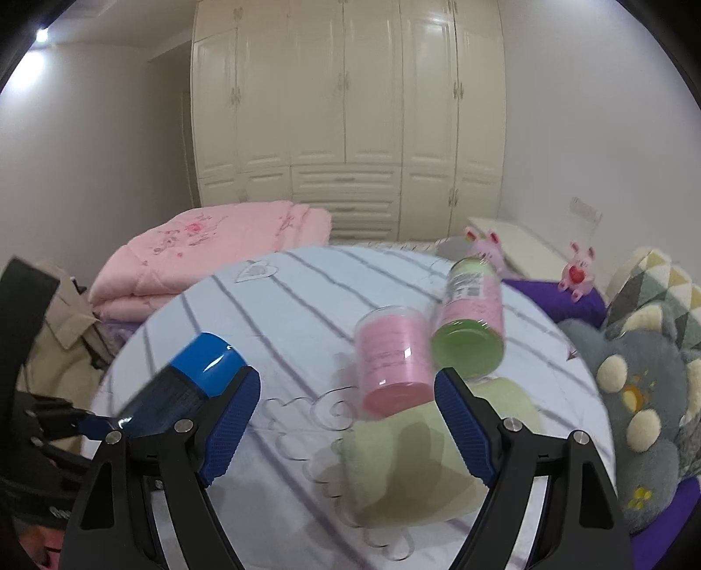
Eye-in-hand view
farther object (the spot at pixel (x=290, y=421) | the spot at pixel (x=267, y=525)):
spot at pixel (x=290, y=421)
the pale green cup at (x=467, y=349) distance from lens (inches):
8.0
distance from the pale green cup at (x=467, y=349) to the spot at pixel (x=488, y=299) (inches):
1.9
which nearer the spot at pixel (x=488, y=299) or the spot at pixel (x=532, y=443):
spot at pixel (x=532, y=443)
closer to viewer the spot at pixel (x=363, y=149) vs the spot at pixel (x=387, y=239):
spot at pixel (x=363, y=149)
